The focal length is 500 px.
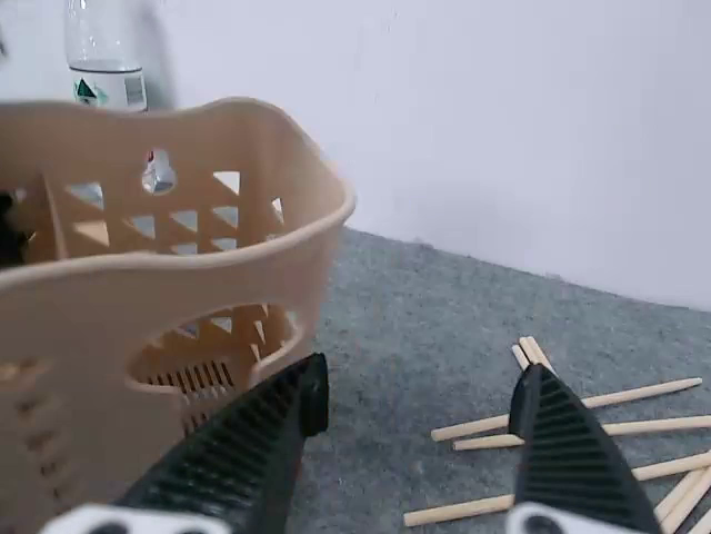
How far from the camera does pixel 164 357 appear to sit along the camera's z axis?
293mm

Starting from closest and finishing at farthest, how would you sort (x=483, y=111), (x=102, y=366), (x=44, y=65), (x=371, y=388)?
(x=102, y=366), (x=371, y=388), (x=483, y=111), (x=44, y=65)

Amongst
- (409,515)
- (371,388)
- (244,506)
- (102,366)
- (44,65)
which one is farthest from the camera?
(44,65)

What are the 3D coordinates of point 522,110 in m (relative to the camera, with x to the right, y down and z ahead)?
(0.136, -0.124, 0.405)

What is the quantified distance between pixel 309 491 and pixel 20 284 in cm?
16.9

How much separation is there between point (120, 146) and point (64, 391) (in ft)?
0.430

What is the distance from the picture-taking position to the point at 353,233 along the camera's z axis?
480 millimetres

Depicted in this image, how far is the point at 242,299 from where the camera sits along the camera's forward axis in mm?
161

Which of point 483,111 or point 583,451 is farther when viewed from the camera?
point 483,111

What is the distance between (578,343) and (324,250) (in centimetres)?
26.0

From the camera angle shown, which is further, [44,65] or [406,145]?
[44,65]

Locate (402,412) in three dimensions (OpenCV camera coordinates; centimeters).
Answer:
(2.9, 8.4, 28.8)

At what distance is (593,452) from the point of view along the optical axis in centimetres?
9.2

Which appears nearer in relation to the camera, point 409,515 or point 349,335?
point 409,515

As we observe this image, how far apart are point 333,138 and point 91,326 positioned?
1.217 feet

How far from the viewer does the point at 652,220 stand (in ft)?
1.330

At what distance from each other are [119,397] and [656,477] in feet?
0.854

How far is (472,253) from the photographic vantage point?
475 millimetres

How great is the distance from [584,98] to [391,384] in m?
0.263

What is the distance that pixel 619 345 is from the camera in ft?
1.179

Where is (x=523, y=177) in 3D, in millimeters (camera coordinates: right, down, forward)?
(145, -74, 428)

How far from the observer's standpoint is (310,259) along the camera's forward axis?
0.548 feet

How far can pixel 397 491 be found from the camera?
9.62 inches
